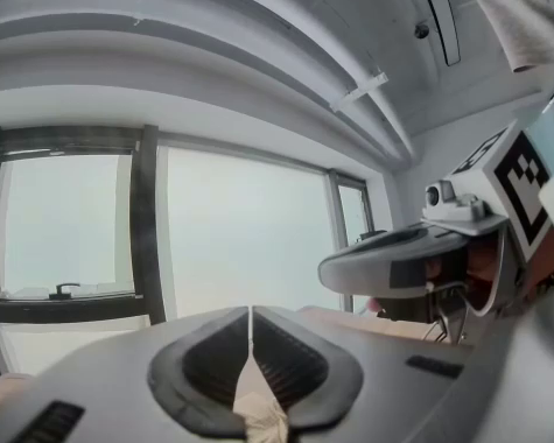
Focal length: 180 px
Between the spot at (246, 88) and the spot at (279, 148), the more distant from the lens is the spot at (279, 148).
Depth comparison of the spot at (282, 98) and the spot at (170, 209): the farther is the spot at (282, 98).
The spot at (317, 236) is at a depth of one hundred fifty-nine centimetres.
The photo places the spot at (174, 279) at a depth of seventy-eight centimetres.
From where the picture was taken, the spot at (201, 206) is about ninety-three centimetres away.
Going straight from the spot at (246, 88) to the spot at (317, 236) covers one hundred twenty-seven centimetres.
